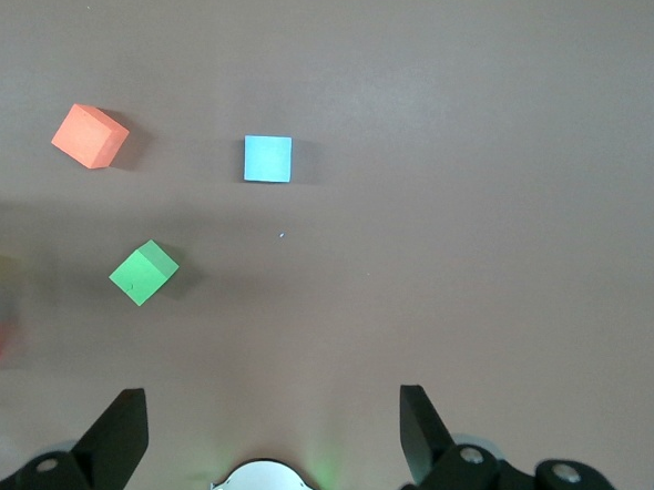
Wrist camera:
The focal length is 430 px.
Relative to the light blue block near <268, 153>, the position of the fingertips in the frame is lower.
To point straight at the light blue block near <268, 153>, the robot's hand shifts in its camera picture up.
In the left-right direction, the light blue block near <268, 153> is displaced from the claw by 2.9 centimeters to the left.
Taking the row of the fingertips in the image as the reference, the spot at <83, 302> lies above it.
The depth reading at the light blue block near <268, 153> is 56.6 centimeters.
